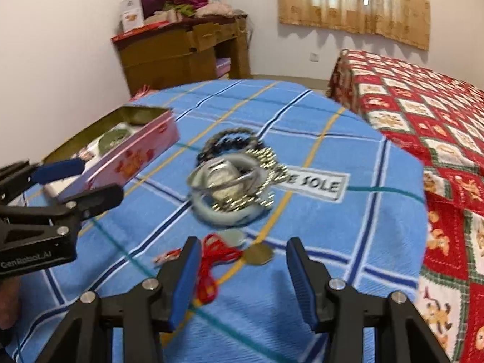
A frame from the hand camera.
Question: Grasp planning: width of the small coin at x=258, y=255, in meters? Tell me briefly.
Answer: Edge to edge, the small coin at x=258, y=255 spans 0.023 meters.

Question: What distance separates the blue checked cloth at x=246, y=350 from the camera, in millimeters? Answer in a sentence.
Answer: The blue checked cloth at x=246, y=350 lies at roughly 98 millimeters from the camera.

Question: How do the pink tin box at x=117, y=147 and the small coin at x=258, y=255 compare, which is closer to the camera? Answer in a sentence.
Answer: Between the small coin at x=258, y=255 and the pink tin box at x=117, y=147, the nearer to the camera turns out to be the small coin.

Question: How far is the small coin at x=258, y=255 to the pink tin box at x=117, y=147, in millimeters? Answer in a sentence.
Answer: Between the small coin at x=258, y=255 and the pink tin box at x=117, y=147, the distance is 194 millimeters.

